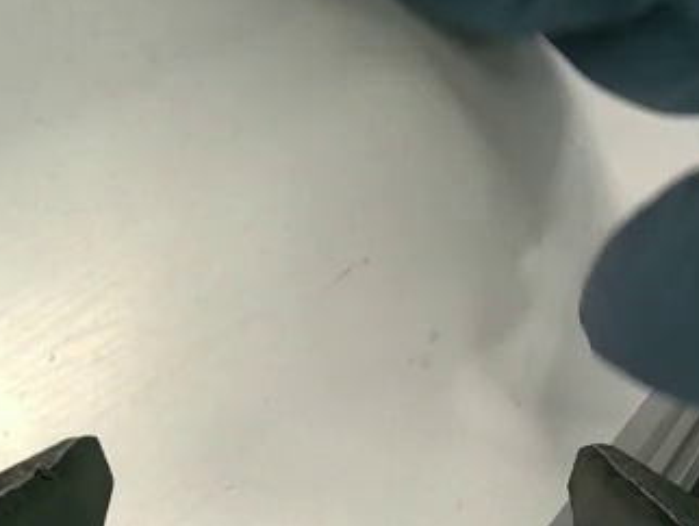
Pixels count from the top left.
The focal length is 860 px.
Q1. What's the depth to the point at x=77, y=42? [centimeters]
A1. 38 cm

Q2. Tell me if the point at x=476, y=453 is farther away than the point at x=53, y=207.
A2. yes

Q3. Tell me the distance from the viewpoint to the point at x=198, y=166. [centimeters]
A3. 39 cm

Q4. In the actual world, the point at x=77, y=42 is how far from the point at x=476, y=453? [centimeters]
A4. 26 cm

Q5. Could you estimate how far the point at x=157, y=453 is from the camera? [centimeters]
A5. 32 cm

